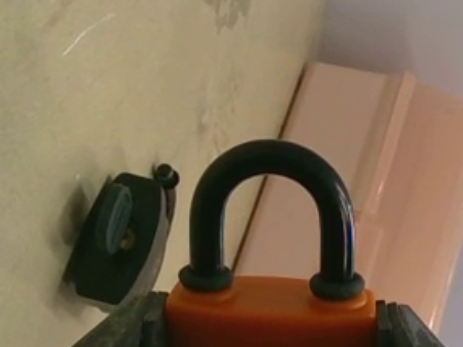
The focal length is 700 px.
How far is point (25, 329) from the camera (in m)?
0.266
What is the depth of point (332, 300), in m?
0.132
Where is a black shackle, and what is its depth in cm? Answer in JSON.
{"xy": [264, 156], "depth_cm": 13.0}
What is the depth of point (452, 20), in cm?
76.0
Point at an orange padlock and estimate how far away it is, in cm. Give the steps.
Location: (269, 334)
Endpoints: (165, 319), (374, 322)
Apparent size = √((374 − 165)² + (322 − 319)²) = 209 px
True size ≈ 3.9 cm
Depth = focal length × true size ÷ apparent size = 700 × 3.9 ÷ 209 = 13.1 cm
